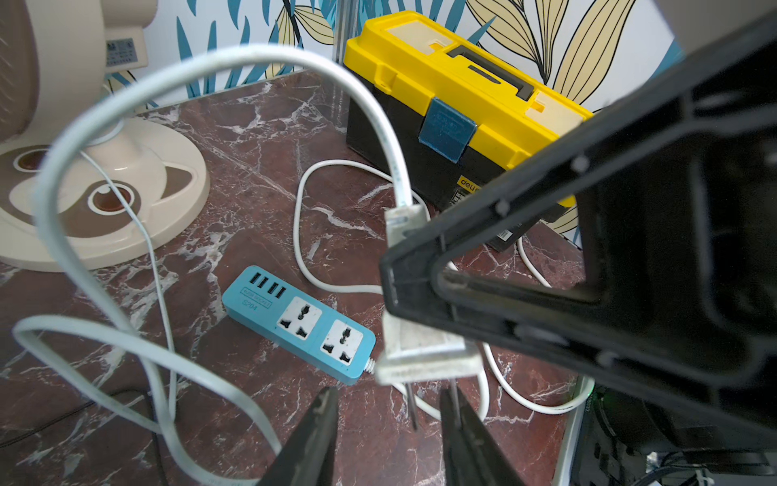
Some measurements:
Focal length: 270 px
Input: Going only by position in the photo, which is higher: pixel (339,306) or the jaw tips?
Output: pixel (339,306)
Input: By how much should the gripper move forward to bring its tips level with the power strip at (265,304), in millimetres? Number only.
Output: 161
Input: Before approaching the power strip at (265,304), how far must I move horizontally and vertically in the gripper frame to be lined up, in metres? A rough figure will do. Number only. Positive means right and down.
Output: (-0.13, 0.09)
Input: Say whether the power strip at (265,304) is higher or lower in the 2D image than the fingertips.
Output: higher
